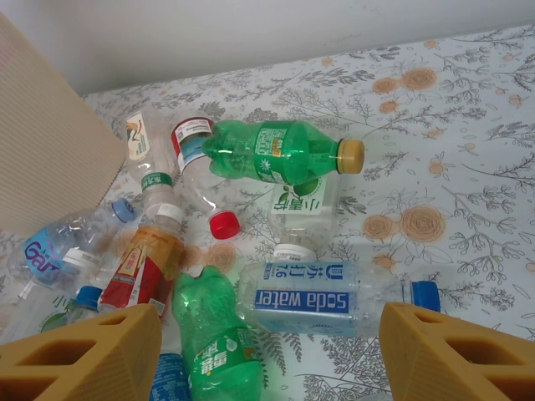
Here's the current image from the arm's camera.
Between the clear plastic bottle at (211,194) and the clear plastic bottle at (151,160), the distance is 10.9 cm.
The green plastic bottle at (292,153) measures 5.7 cm across.
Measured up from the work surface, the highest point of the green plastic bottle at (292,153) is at 10.2 cm.
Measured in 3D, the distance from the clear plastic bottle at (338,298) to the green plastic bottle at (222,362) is 10.3 cm.
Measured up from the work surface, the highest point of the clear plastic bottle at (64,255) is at 5.6 cm.
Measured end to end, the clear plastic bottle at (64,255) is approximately 16.6 cm.
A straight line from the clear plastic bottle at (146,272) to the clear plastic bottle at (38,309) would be 13.5 cm long.
